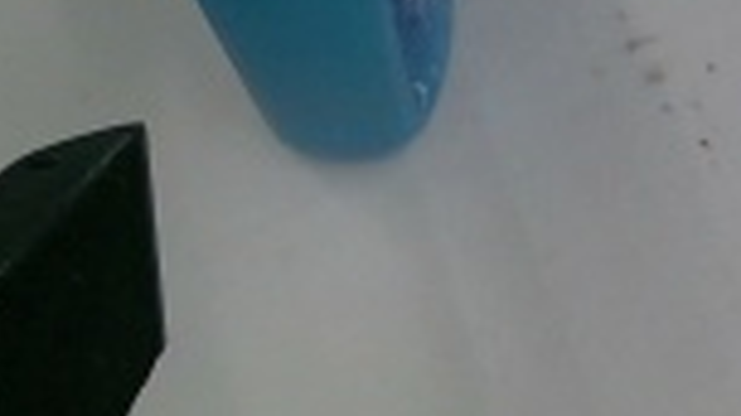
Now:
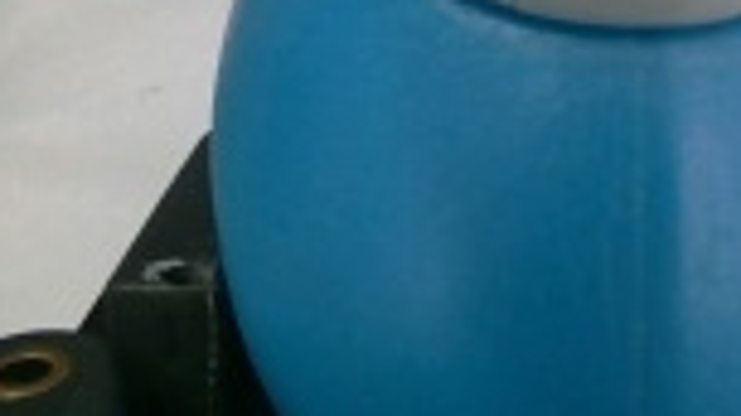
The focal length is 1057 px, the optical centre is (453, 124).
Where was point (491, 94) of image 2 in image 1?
out of view
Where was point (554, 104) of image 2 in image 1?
out of view
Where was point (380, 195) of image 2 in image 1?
out of view
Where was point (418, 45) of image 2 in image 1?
out of view
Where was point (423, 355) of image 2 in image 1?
out of view
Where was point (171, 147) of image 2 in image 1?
out of view
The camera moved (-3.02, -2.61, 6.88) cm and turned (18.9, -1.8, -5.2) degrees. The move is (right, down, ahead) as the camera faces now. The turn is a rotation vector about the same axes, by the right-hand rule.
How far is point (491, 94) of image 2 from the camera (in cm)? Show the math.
Same point in image 1: out of view, so can't triangulate
Depth by eye ≈ 5.7 cm
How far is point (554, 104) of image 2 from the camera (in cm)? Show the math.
Same point in image 1: out of view, so can't triangulate
Depth by eye ≈ 5.6 cm
